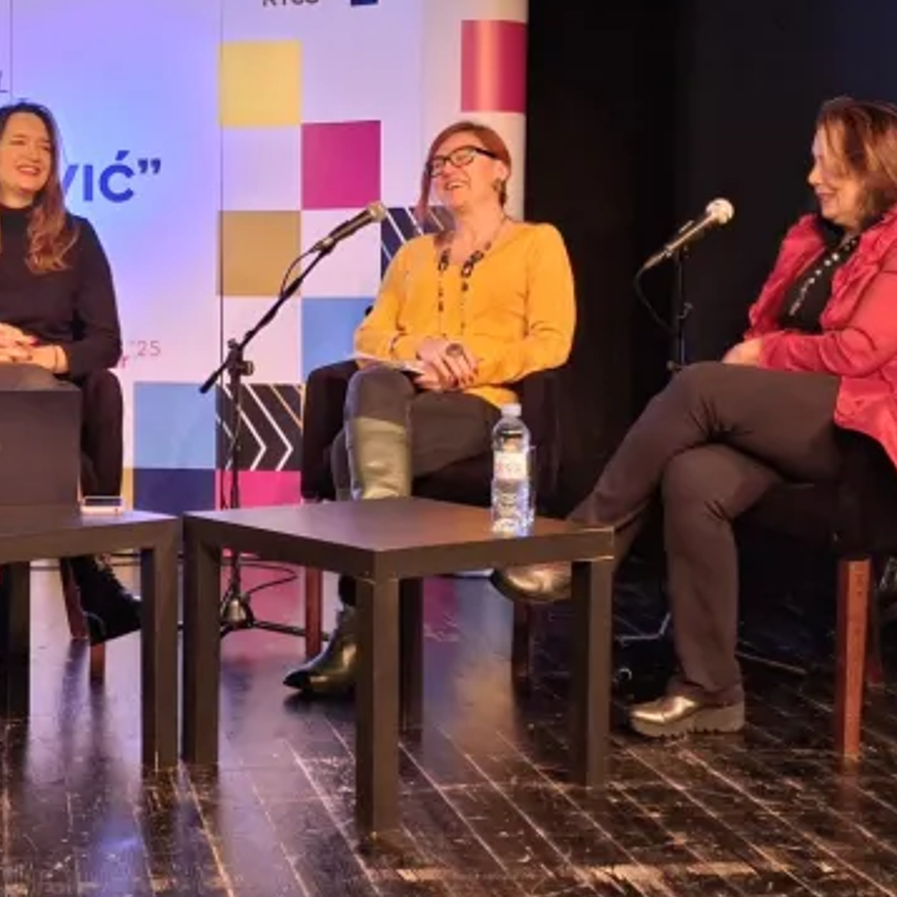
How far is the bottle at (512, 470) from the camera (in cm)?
308.5
